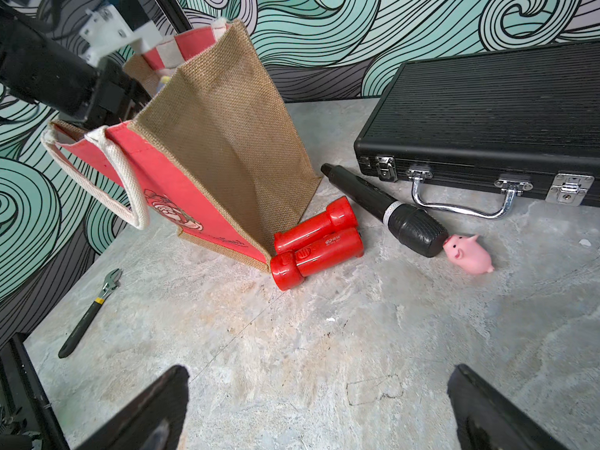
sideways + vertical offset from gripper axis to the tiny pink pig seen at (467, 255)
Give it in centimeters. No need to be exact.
Shift 16 cm to the right and 5 cm down.

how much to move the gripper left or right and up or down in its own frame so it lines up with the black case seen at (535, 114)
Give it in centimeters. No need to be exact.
To center the black case seen at (535, 114) on the tool axis, the gripper moves 25 cm to the right and 7 cm up.

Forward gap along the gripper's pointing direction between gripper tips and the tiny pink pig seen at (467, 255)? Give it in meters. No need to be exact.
Approximately 0.17 m.

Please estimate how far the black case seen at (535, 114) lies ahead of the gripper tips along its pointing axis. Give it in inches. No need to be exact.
Roughly 10 in.

